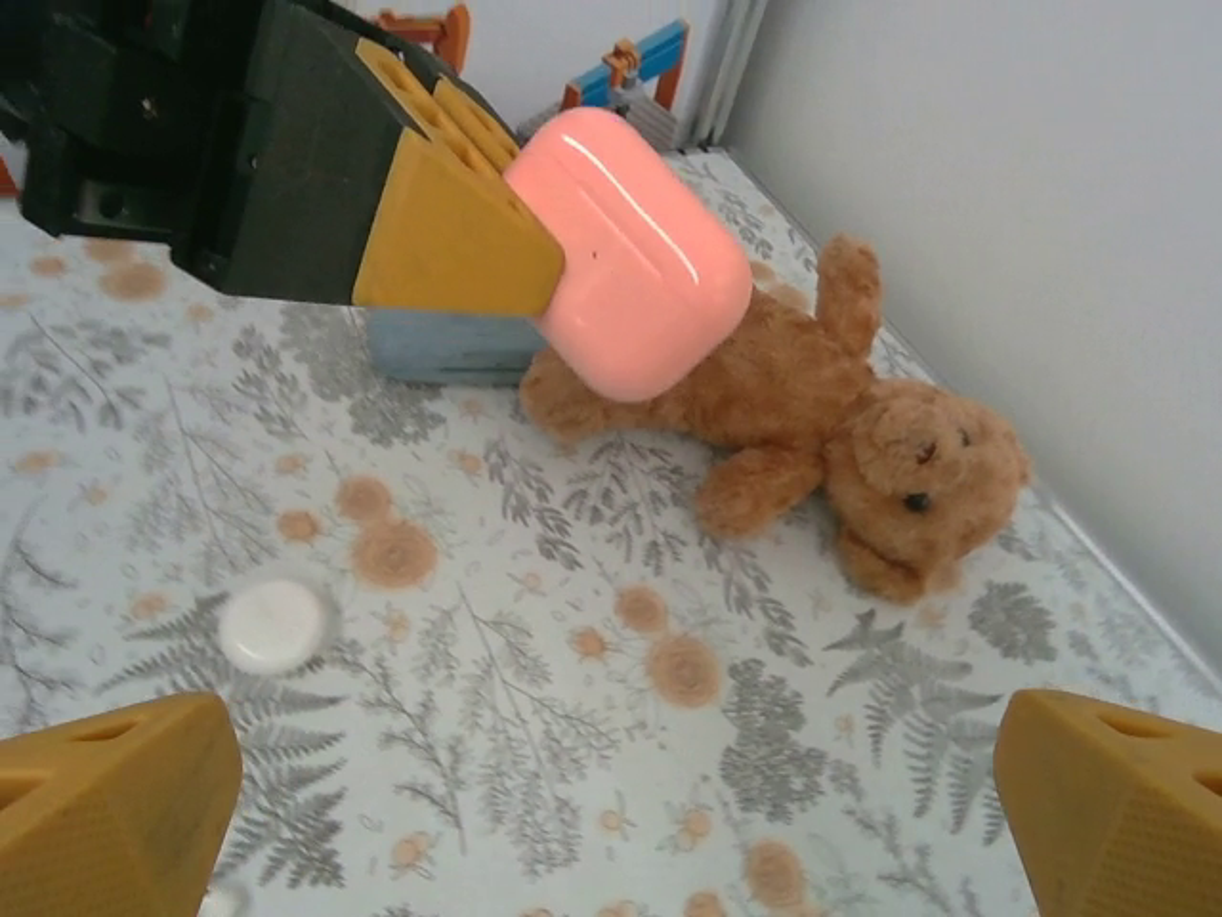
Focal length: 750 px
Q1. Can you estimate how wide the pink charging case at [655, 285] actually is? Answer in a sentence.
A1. The pink charging case at [655, 285] measures 5.9 cm across.

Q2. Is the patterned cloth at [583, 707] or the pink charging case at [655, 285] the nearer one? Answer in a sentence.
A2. Measured from the camera, the closer of the patterned cloth at [583, 707] and the pink charging case at [655, 285] is the pink charging case.

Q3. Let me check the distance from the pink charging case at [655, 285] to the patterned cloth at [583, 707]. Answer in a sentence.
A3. From the pink charging case at [655, 285] to the patterned cloth at [583, 707] it is 28.7 cm.

